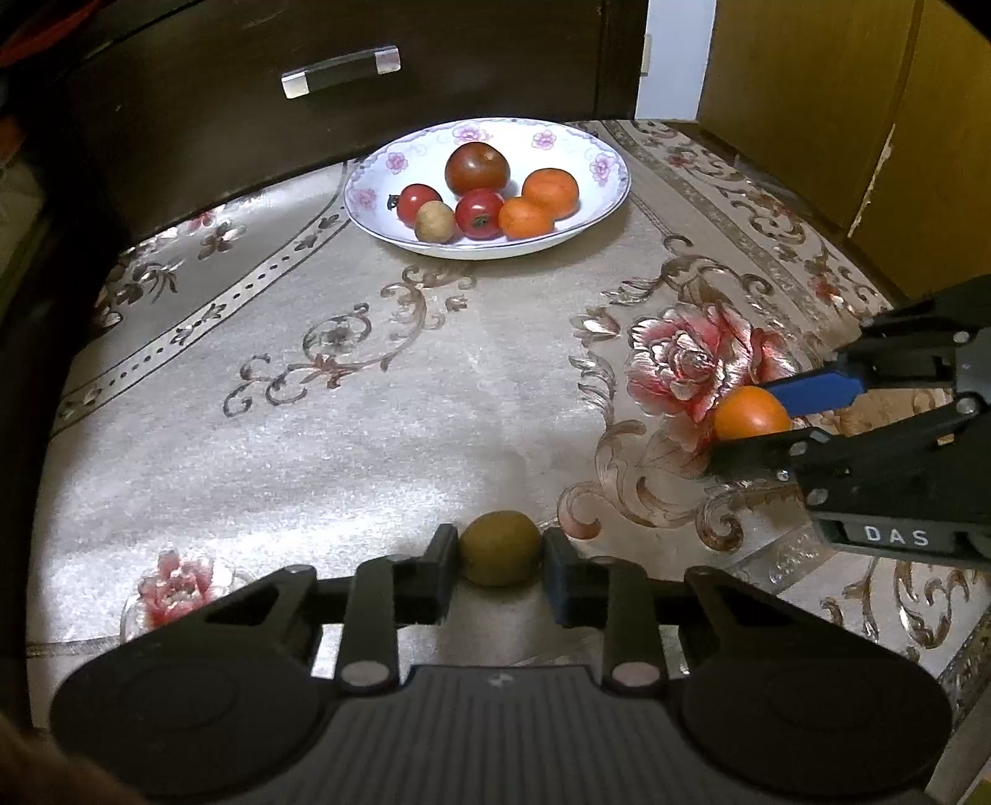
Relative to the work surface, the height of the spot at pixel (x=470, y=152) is 4 cm.
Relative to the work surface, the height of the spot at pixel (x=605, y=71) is 6 cm.
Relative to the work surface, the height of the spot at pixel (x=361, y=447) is 0 cm.
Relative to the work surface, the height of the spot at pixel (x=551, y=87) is 4 cm.
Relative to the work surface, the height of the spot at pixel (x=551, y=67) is 6 cm.
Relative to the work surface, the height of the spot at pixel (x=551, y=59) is 7 cm.
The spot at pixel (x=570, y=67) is 6 cm above the work surface.
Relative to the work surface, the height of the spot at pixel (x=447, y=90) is 5 cm.
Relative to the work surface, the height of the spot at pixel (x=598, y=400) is 0 cm.
